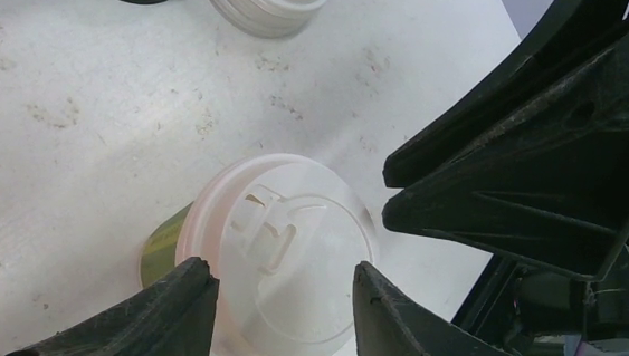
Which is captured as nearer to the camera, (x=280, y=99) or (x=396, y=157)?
(x=396, y=157)

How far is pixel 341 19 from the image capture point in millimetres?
413

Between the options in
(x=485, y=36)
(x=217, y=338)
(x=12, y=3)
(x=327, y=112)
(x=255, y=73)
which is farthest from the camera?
(x=485, y=36)

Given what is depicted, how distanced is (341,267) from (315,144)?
17.9 cm

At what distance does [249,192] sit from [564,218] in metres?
0.112

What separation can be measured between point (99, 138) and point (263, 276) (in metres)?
0.152

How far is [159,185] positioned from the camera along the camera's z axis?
286mm

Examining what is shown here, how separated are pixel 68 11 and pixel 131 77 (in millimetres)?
48

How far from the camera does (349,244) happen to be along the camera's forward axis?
0.206 metres

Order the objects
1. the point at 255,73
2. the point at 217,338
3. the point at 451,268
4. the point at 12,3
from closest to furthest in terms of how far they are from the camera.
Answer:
the point at 217,338, the point at 12,3, the point at 255,73, the point at 451,268

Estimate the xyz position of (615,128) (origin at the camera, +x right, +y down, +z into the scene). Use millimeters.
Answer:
(89, -14, 147)

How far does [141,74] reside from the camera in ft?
0.970

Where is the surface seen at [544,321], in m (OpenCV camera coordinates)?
(0.211, 0.132, 0.440)

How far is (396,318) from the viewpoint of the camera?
3.65 inches

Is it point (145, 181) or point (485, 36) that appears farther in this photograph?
point (485, 36)

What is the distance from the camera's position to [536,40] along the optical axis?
7.01 inches

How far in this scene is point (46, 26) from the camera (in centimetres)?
26.8

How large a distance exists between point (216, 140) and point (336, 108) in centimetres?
11.3

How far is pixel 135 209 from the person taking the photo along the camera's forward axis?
0.275m

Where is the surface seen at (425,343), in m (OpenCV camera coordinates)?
(0.019, 0.028, 0.082)

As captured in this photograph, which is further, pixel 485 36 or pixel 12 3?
pixel 485 36

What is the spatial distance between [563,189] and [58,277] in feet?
0.774

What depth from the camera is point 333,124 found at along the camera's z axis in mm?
384
